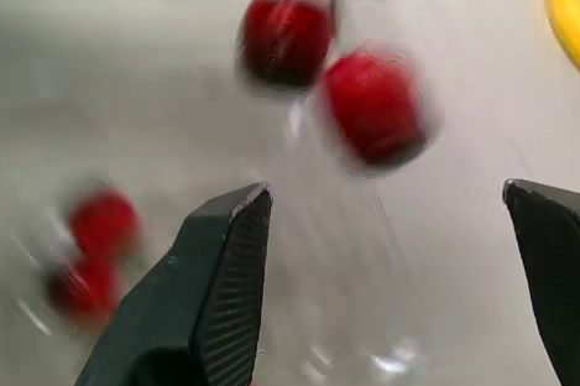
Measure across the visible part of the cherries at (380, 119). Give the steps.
Physical size ~ 3.2 cm
Edges: (350, 52), (400, 164)
Apparent size = sqrt((400 - 350)**2 + (164 - 52)**2) = 123 px
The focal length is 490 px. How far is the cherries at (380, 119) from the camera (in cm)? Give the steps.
Distance from the camera = focal length * physical size / apparent size = 490 * 3.2 / 123 = 12.7 cm
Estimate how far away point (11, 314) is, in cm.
20.3
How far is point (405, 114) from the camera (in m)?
0.12
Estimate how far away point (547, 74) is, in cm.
41.6
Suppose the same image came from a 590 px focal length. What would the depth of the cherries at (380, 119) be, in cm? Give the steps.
Distance from the camera = focal length * physical size / apparent size = 590 * 3.2 / 123 = 15.3 cm
